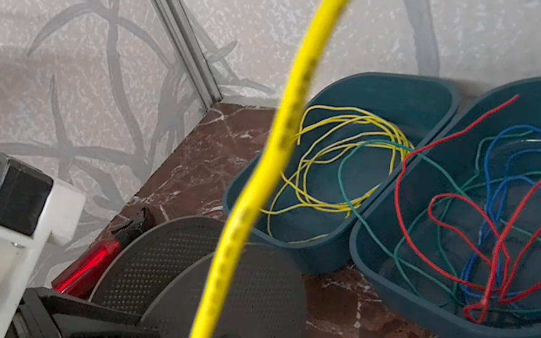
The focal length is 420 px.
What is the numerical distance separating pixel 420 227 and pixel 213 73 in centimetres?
50.2

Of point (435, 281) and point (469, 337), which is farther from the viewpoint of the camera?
point (435, 281)

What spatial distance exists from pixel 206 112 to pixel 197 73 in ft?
0.274

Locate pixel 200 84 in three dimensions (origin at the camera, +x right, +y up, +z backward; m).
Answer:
(-0.141, 0.152, -0.855)

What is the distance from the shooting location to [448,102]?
533 millimetres

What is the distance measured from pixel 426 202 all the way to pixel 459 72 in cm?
17.9

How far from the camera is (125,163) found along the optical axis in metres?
0.776

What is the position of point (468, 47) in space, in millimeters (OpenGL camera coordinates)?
(197, 114, -578)

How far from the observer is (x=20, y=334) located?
17.9cm

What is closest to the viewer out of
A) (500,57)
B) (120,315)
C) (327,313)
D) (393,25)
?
(120,315)

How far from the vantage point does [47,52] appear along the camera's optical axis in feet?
2.081

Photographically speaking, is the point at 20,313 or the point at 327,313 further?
the point at 327,313

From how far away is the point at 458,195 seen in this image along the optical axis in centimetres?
47.6

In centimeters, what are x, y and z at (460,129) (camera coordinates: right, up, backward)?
(16.9, 2.8, -49.7)

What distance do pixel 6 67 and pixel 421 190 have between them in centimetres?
57.0

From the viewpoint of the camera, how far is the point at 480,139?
51.0 cm

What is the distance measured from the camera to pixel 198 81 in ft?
2.793

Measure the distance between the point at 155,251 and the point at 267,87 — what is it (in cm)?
51.0

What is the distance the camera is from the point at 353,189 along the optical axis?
56.3cm

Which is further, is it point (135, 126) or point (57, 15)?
point (135, 126)

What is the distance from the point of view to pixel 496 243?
1.400ft

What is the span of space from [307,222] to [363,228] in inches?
4.46

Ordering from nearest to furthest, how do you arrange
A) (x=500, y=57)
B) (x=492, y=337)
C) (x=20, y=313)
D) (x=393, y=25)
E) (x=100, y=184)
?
1. (x=20, y=313)
2. (x=492, y=337)
3. (x=500, y=57)
4. (x=393, y=25)
5. (x=100, y=184)
